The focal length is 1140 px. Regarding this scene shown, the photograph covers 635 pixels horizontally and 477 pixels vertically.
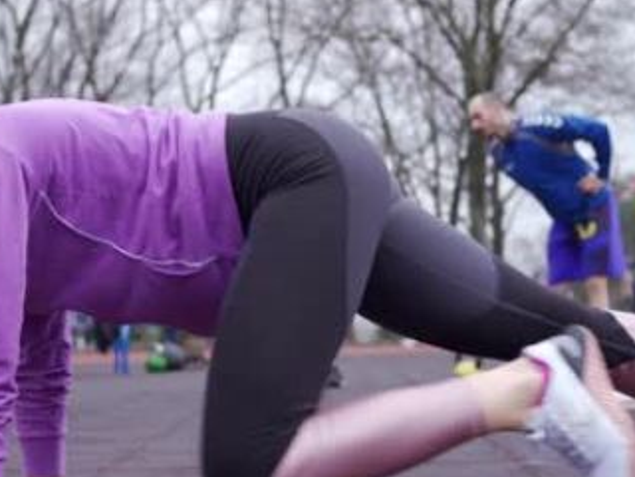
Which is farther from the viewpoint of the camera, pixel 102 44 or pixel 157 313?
pixel 102 44

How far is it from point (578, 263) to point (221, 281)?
4.17 m

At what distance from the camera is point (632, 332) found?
7.33 ft

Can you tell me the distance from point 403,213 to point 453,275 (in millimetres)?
152

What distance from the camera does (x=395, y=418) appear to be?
1862 millimetres

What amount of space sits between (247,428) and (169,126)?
60 cm

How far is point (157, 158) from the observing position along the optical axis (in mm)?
2032

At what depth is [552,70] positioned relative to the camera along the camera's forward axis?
70.1 feet

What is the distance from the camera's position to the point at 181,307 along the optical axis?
211cm

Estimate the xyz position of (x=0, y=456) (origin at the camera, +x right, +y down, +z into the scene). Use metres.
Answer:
(-0.54, 0.37, 1.91)

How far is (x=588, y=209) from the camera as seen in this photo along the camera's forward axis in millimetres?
5875

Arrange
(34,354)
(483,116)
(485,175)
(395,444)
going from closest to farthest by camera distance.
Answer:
(395,444) < (34,354) < (483,116) < (485,175)

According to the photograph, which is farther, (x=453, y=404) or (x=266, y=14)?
(x=266, y=14)

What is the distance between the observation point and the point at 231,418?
1.82m

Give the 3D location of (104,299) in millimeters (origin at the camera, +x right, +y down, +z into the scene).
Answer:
(-398, 113, 2104)

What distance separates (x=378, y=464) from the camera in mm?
1846

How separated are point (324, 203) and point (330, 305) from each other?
175 mm

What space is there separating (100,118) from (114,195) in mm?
165

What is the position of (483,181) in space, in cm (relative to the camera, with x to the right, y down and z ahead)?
(300, -102, 2082)

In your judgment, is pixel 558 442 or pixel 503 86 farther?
pixel 503 86

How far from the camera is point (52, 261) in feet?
6.79

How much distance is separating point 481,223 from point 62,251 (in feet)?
61.2

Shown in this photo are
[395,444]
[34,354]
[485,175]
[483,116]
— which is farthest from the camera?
[485,175]
